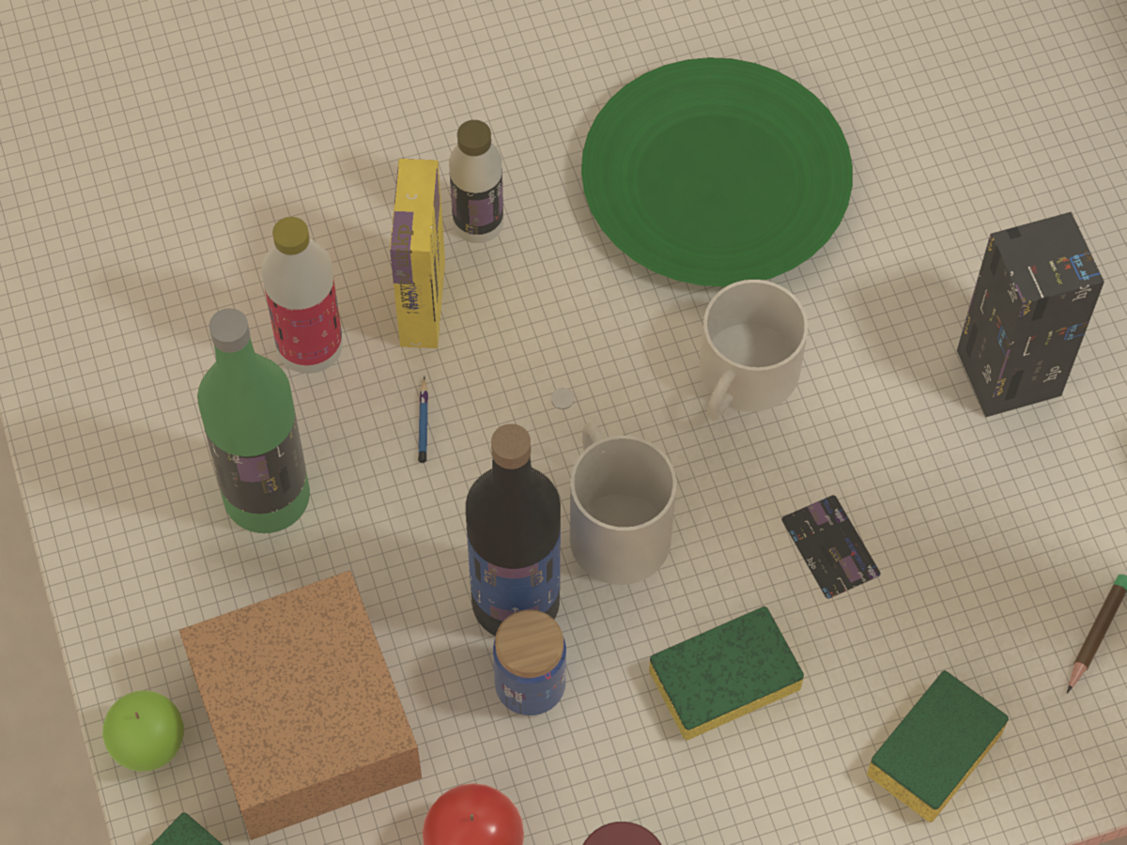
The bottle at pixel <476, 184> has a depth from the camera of 2.29 m.
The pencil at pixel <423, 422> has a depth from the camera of 2.29 m.
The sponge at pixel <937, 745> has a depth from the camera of 2.12 m.
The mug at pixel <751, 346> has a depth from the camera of 2.33 m.
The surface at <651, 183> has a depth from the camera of 2.41 m.
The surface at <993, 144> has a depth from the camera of 2.43 m.
